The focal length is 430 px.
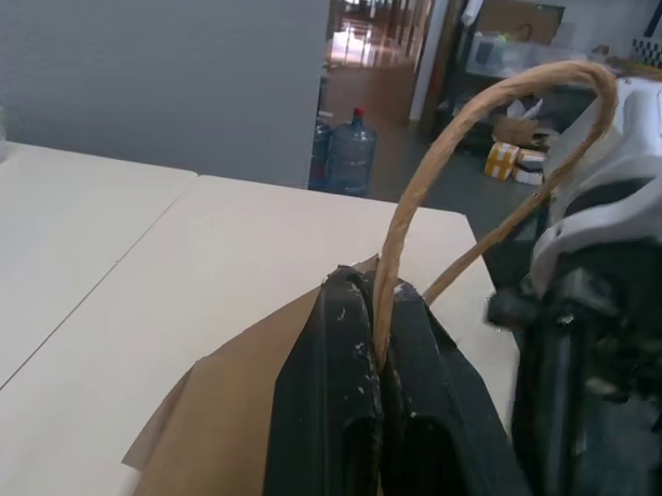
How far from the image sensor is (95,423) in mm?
273

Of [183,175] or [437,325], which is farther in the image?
[183,175]

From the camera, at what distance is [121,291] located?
1.265ft

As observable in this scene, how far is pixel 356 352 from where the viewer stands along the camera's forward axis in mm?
64

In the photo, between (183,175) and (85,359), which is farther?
(183,175)

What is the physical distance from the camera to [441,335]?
0.069 meters

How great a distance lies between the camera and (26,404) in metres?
0.278

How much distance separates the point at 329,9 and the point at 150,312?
0.551 metres

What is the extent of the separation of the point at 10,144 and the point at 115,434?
577 mm

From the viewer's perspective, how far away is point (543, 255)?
0.154 meters

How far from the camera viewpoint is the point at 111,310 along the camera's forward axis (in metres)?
0.363

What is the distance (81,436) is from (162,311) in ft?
0.402

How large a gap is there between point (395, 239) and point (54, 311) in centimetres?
37.4

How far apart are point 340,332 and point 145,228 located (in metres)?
0.463

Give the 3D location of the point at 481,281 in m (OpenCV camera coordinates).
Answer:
(0.164, 0.036, 0.464)

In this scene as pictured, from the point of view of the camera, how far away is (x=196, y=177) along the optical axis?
596mm

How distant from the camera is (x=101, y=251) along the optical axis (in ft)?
1.419

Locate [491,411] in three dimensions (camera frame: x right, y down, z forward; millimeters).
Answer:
(23, 23, 60)

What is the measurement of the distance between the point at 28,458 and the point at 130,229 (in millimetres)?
273

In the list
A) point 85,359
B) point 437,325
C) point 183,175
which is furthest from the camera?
point 183,175

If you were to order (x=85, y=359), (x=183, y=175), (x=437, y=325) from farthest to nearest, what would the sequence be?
(x=183, y=175) > (x=85, y=359) > (x=437, y=325)

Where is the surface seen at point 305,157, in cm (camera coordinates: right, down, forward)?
(-4.6, -16.5, 77.3)
